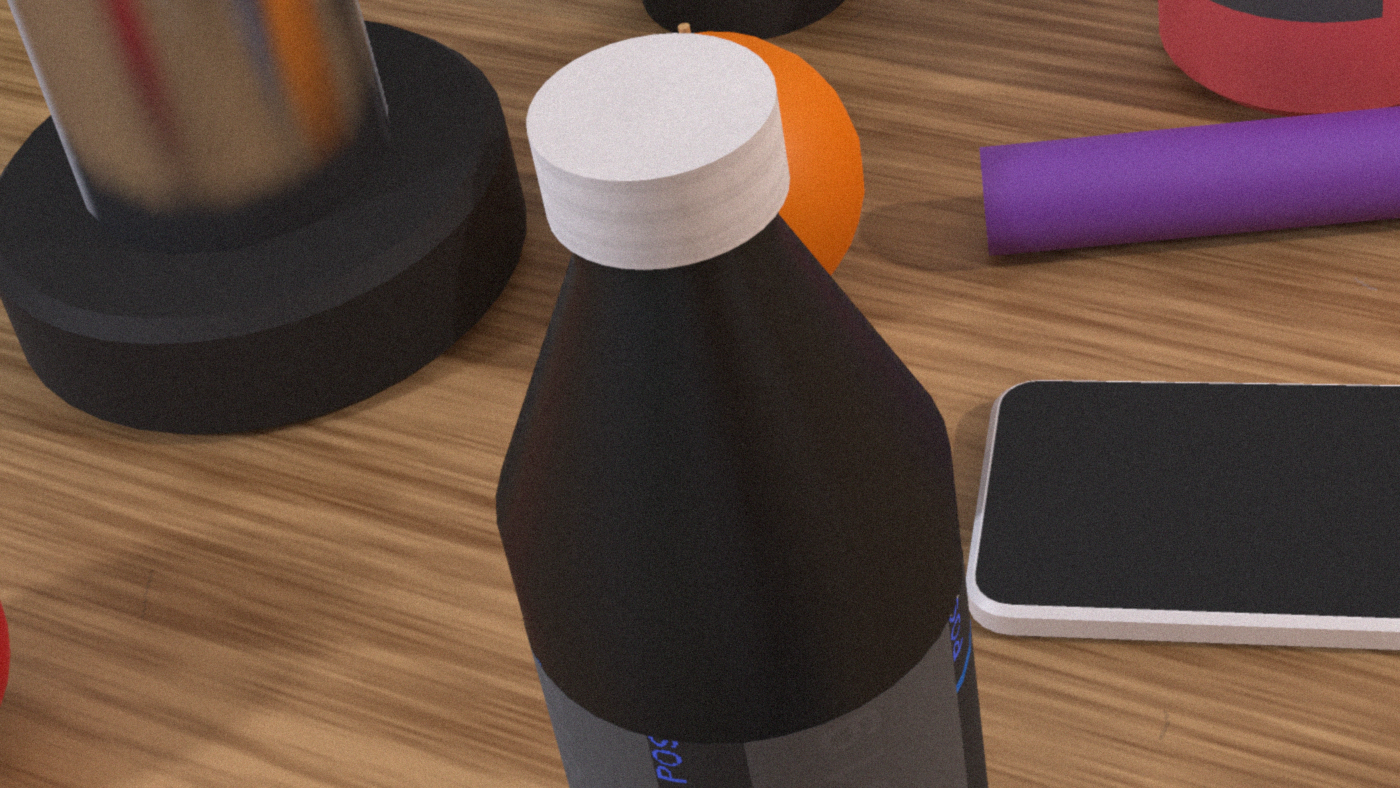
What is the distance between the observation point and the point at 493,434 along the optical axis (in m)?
0.56

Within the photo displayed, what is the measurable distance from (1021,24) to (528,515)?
1.187ft

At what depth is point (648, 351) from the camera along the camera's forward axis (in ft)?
0.99

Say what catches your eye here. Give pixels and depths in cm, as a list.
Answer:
- bottle [724,463]: 30.5 cm

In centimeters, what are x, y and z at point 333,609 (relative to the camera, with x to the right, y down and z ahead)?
(-7.7, 4.5, 52.4)

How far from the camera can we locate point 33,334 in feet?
1.88

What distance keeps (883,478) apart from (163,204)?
28.7cm

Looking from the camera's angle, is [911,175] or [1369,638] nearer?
[1369,638]

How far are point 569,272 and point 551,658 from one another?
5.5 centimetres

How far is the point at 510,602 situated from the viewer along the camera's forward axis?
51.8 cm

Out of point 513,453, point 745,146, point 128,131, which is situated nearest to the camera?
point 745,146

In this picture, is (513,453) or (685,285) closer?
(685,285)

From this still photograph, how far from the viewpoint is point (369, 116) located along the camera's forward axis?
1.888ft

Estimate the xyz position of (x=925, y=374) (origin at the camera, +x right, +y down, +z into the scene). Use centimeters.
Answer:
(5.0, -0.4, 55.2)

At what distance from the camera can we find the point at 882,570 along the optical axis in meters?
0.32

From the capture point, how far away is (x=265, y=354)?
0.55 m

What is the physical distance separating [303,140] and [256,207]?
0.02 m

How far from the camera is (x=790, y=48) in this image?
657 millimetres
